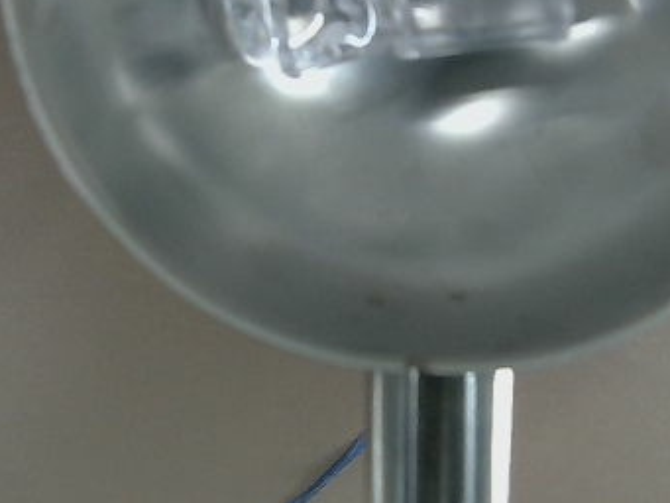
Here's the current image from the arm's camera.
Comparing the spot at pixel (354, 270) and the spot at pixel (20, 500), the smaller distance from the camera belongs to the spot at pixel (354, 270).
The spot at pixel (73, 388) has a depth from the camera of 16.0 inches.
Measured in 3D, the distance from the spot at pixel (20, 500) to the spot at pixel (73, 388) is 3.2 inches.
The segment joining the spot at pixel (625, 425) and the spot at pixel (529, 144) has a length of 15.6 inches.
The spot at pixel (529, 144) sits 5.8 inches from the camera.
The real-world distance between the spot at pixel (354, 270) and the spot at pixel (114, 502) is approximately 14.8 inches.
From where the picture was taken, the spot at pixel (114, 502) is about 18.3 inches away.
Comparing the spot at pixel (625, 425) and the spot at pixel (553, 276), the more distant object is the spot at pixel (625, 425).
